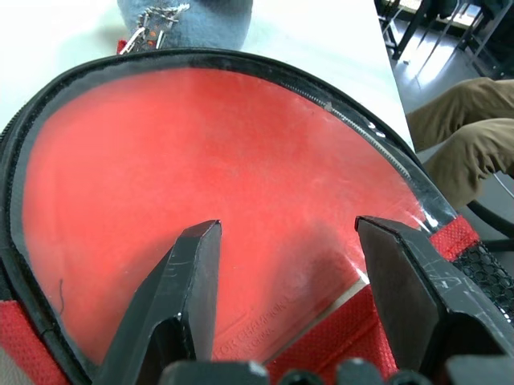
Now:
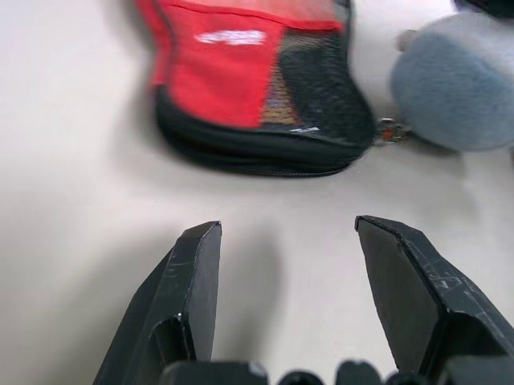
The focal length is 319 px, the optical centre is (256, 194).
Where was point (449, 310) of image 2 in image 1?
on the gripper
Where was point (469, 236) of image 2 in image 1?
hidden
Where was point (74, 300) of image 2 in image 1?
out of view
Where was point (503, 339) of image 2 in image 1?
on the gripper
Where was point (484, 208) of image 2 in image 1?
hidden
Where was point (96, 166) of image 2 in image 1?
out of view
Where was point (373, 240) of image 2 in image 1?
on the gripper
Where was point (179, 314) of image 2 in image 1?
on the gripper
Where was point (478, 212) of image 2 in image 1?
hidden
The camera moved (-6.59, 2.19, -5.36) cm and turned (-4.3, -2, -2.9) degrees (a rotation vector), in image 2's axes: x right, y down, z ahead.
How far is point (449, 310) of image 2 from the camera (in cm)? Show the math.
Match in image 1: it moves with the camera, so can't triangulate
Depth ≈ 6.0 cm
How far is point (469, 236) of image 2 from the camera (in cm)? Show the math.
Match in image 1: hidden, so can't triangulate
Depth ≈ 17.1 cm
